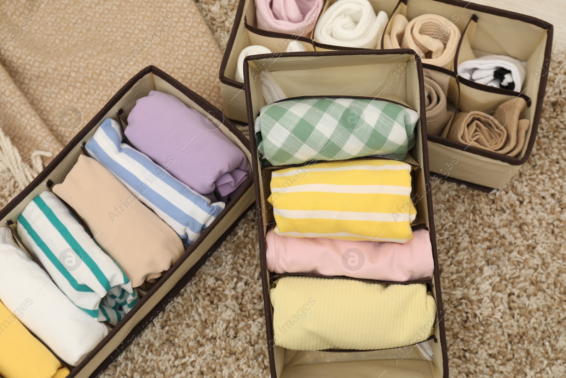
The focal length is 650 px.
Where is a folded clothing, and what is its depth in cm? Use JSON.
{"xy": [351, 257], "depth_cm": 56.3}
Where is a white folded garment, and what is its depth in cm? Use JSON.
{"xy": [75, 259], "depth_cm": 57.7}
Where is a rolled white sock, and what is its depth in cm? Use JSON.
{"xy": [495, 71], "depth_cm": 67.1}
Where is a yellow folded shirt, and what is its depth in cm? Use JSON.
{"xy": [350, 314], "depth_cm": 54.2}
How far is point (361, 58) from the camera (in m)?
0.57
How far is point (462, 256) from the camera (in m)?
0.68
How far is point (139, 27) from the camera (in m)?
0.74
